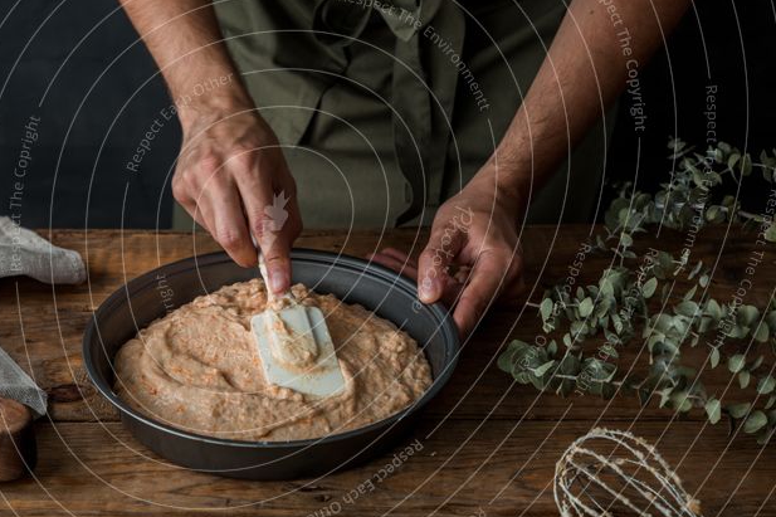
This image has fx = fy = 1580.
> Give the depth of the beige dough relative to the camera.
1056 mm
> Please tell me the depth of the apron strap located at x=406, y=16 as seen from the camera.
1282 mm
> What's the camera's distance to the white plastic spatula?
1058 mm
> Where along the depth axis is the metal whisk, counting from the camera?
999 mm
